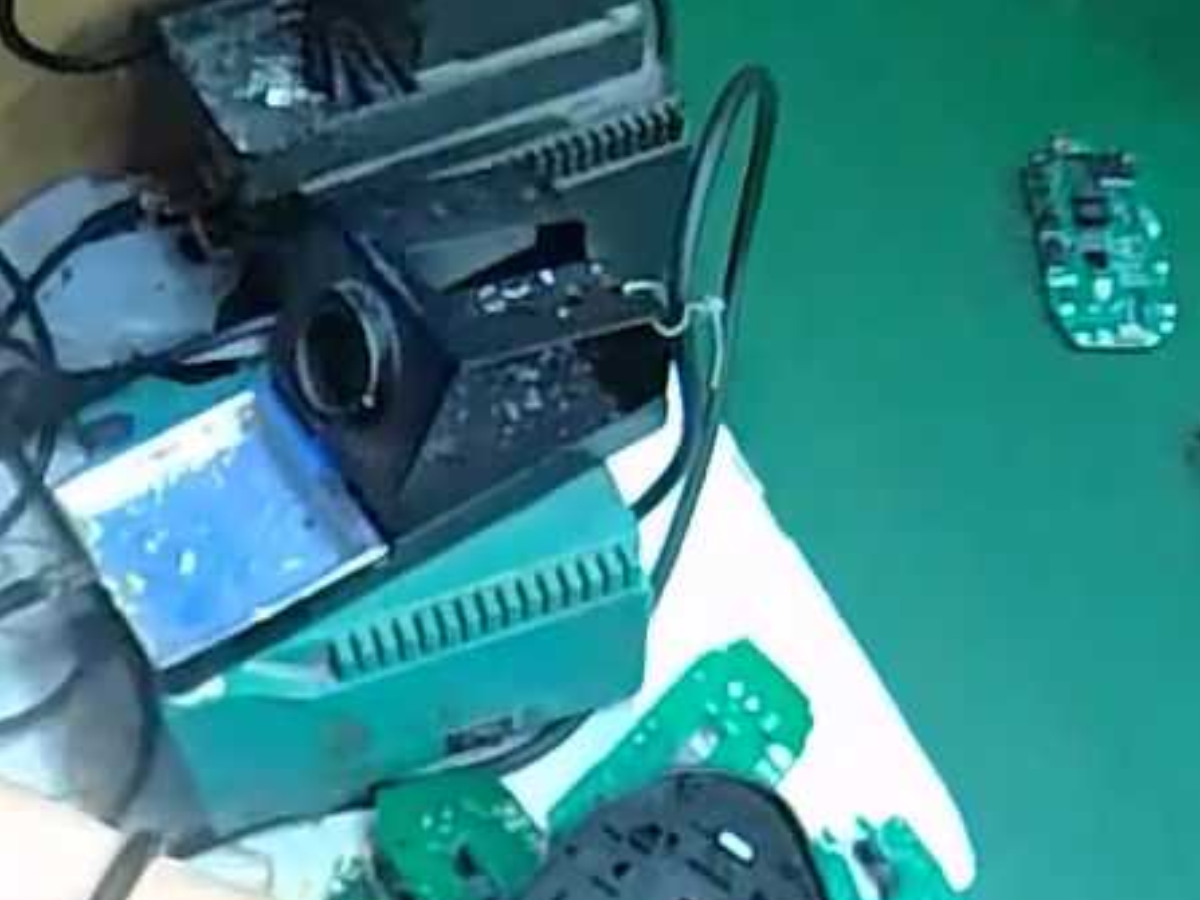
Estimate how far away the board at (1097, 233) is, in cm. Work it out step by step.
Opposite edges: (1077, 141), (1120, 355)
Real span: about 8.2 cm
Span in the image = sqrt((1120 - 1077)^2 + (355 - 141)^2) = 218 px
Focal length: about 1620 px
Distance = focal length * real span / span in the image = 1620 * 8.2 / 218 = 60.9 cm
